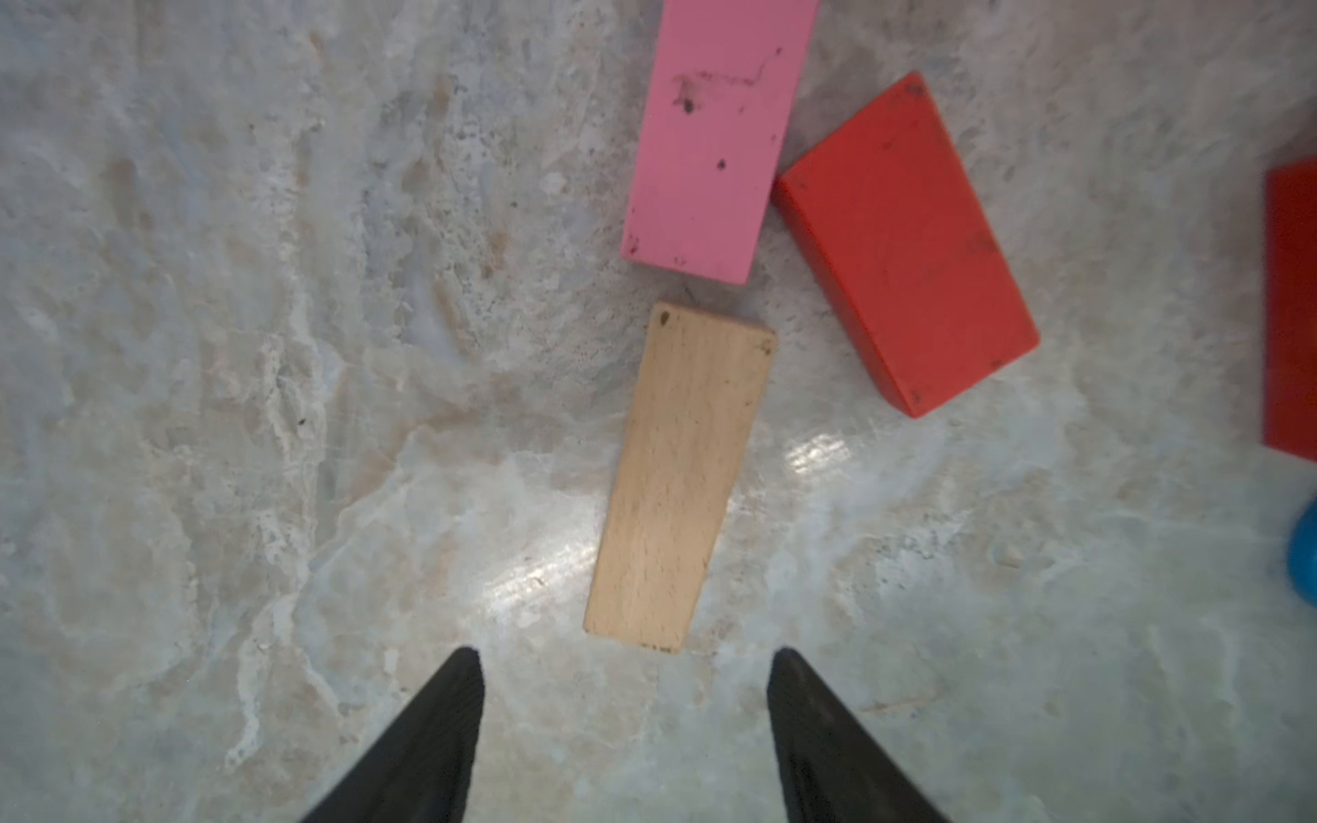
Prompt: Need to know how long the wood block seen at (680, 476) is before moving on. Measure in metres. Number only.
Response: 0.092

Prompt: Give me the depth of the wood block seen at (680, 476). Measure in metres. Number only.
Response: 0.120

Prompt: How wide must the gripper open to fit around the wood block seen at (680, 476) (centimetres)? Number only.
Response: 3.0

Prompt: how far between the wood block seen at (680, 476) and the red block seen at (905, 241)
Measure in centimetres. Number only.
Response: 7.1

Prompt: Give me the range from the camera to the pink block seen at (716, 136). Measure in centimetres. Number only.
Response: 9.6

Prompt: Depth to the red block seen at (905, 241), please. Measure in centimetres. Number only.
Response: 9.9

